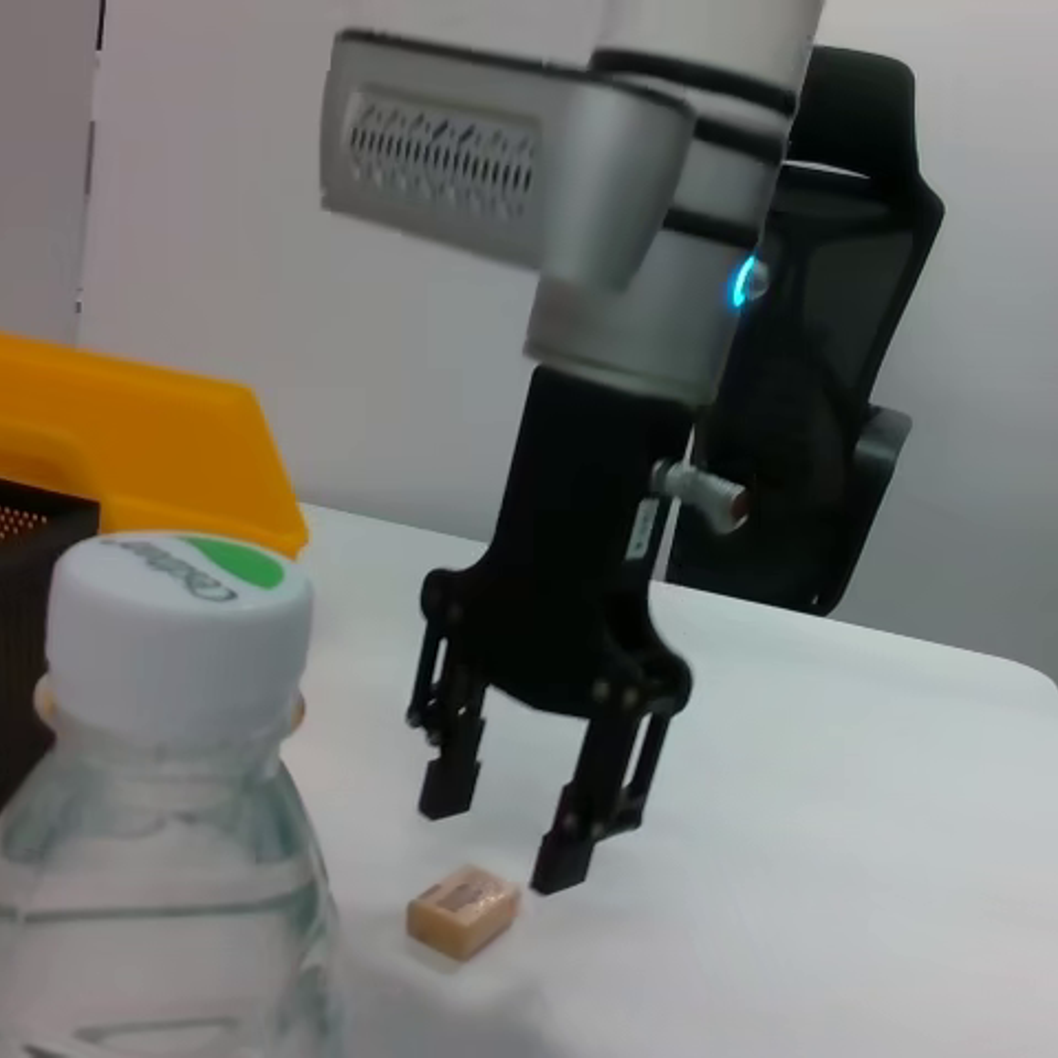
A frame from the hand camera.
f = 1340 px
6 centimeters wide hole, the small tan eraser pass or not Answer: yes
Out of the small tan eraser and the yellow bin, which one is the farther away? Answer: yellow bin
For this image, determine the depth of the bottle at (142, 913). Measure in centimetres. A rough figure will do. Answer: 17
